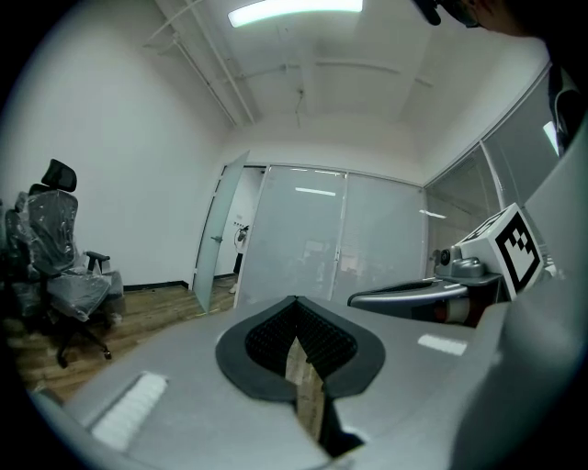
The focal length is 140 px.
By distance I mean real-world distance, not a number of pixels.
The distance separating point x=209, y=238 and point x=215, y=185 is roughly 0.932 m.
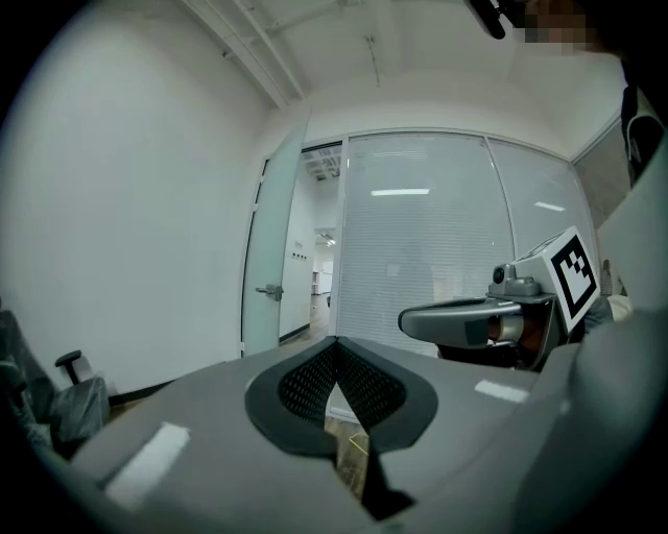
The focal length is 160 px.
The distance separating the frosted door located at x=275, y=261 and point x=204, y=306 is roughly 0.973 m.
